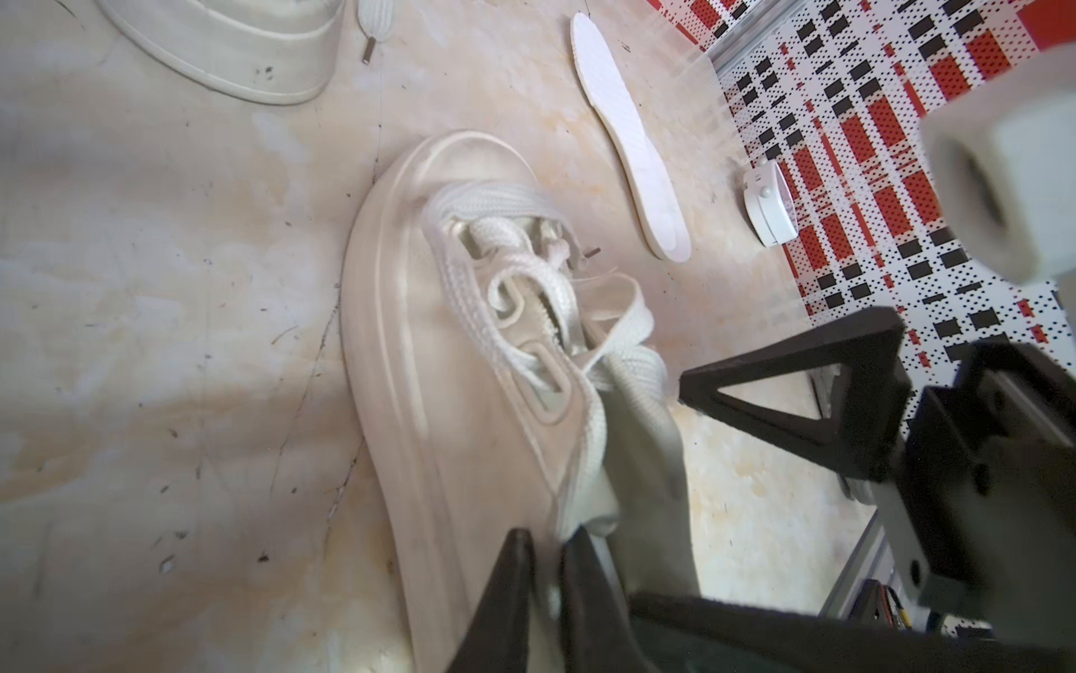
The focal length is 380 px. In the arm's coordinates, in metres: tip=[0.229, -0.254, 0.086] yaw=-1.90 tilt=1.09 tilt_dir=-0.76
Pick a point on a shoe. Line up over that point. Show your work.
Shoe: at (255, 50)
Going straight down, the gripper lands at: (424, 543)
Gap right in the picture: about -0.099 m
Gap up in the picture: about 0.152 m
Picture right, in the arm's axes = (cos(yaw), sin(yaw)) = (cos(-1.90), sin(-1.90)) = (-0.323, -0.946)
Picture up, in the arm's axes = (-sin(yaw), cos(yaw)) = (0.946, -0.323)
Move = gap right * picture right + gap up * picture up = -0.099 * (-0.323, -0.946) + 0.152 * (0.946, -0.323) = (0.176, 0.045) m
Goal = tip + move = (0.229, -0.254) + (0.176, 0.045) = (0.405, -0.209) m
Distance to move = sqrt(0.176^2 + 0.045^2) = 0.182 m
Lined up already (within 0.02 m)? 0.182 >= 0.02, so no
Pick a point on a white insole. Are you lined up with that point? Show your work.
White insole: at (596, 66)
Going straight down, the gripper lands at: (424, 543)
Gap right in the picture: about 0.107 m
Gap up in the picture: about 0.376 m
Picture right, in the arm's axes = (cos(yaw), sin(yaw)) = (cos(-1.90), sin(-1.90)) = (-0.323, -0.946)
Picture up, in the arm's axes = (-sin(yaw), cos(yaw)) = (0.946, -0.323)
Move = gap right * picture right + gap up * picture up = 0.107 * (-0.323, -0.946) + 0.376 * (0.946, -0.323) = (0.321, -0.223) m
Goal = tip + move = (0.229, -0.254) + (0.321, -0.223) = (0.550, -0.477) m
Distance to move = sqrt(0.321^2 + (-0.223)^2) = 0.391 m
Lined up (within 0.02 m)? 0.391 >= 0.02, so no
